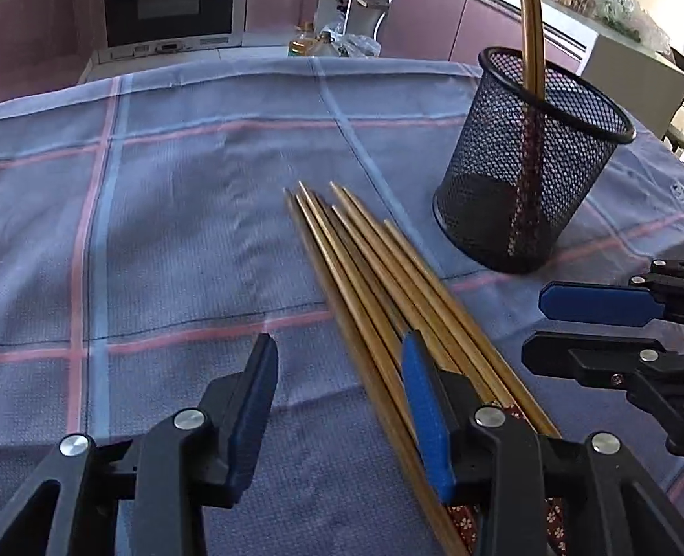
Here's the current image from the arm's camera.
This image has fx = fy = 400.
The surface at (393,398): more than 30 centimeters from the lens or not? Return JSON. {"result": false}
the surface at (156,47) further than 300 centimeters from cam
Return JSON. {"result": false}
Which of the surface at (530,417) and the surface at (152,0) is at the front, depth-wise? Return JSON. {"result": "surface at (530,417)"}
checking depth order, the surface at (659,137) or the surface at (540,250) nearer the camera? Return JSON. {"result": "surface at (540,250)"}
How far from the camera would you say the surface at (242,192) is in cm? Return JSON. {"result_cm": 20.4}
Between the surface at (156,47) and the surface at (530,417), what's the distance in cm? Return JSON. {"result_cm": 241.7}
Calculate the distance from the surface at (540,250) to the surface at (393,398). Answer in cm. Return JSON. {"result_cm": 11.8}
